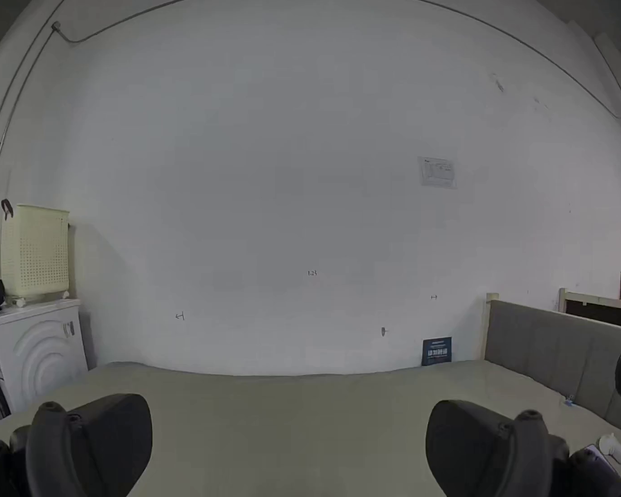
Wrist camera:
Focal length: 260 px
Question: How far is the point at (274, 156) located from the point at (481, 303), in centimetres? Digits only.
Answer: 127.5

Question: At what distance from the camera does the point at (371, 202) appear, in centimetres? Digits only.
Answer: 115.6

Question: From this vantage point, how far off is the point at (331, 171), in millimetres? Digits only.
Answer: 1158

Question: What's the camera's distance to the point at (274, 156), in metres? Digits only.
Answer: 1.155

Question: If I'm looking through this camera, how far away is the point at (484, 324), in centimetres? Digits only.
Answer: 111.0

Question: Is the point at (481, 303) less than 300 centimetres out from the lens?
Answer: Yep.

